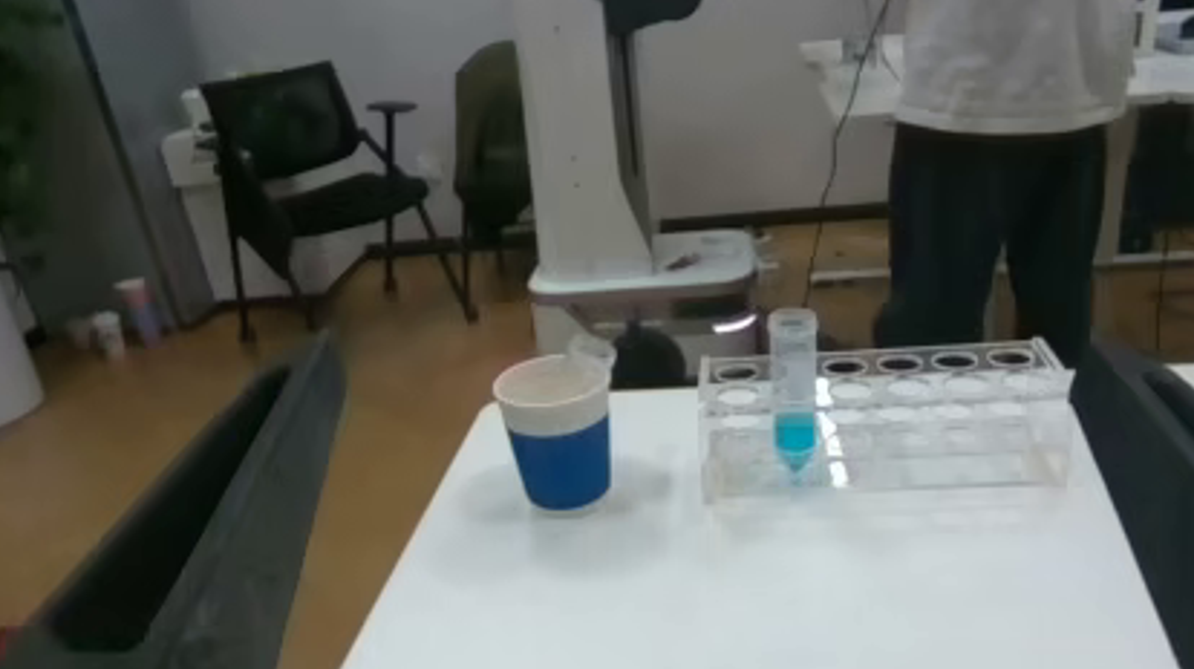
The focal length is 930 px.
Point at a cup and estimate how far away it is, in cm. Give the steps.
Pixel: (552, 390)
Endpoints: (552, 359), (552, 511)
Apparent size = 511 - 359 = 152 px
Real size ≈ 10.4 cm
Depth = focal length * real size / apparent size = 930 * 10.4 / 152 = 63.6 cm
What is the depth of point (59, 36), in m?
2.77
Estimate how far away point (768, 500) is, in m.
0.63
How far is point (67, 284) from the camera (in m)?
3.14
